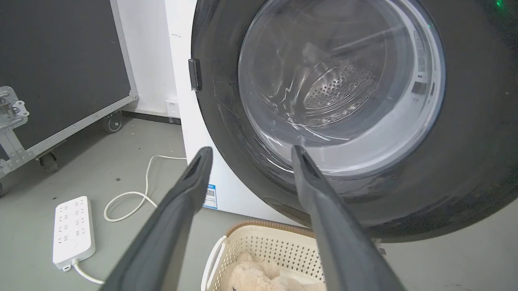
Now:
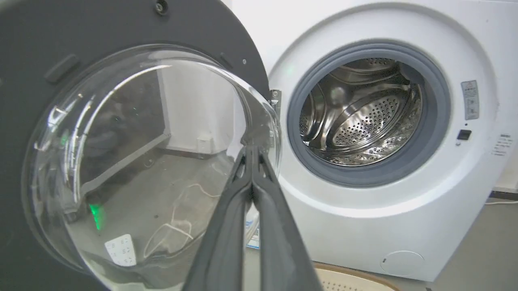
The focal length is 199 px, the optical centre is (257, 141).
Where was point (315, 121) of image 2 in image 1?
[283, 81]
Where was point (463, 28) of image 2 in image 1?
out of view
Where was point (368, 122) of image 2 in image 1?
[340, 83]
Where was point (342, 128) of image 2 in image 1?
[313, 89]
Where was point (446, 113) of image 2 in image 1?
[408, 63]
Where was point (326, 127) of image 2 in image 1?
[296, 88]
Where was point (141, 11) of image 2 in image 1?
out of view
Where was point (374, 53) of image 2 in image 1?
out of view
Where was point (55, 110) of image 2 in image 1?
out of view
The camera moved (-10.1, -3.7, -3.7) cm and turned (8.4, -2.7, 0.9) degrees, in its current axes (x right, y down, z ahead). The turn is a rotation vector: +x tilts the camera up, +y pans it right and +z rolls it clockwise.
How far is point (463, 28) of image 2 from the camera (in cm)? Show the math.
In image 1: out of view, so can't triangulate
Depth by eye ~ 31.4 cm
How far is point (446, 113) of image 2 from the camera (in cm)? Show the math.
In image 1: (408, 63)
Lens distortion: too large to triangulate
Depth by eye ~ 38.5 cm
